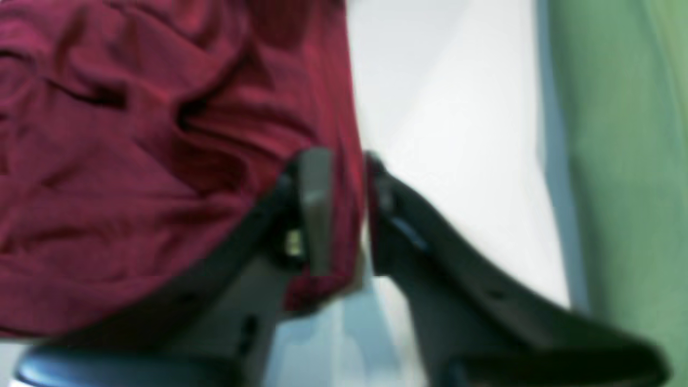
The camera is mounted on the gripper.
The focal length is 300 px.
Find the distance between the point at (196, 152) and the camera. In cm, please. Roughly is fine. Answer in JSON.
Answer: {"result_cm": 14}
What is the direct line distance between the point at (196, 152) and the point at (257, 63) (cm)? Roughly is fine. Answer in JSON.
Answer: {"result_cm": 6}
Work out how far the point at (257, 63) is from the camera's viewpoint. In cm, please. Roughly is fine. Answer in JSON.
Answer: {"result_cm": 15}
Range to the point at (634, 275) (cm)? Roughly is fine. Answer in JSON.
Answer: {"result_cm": 12}
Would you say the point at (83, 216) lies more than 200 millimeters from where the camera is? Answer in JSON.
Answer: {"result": false}
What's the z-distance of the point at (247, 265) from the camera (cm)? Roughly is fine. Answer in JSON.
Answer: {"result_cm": 6}
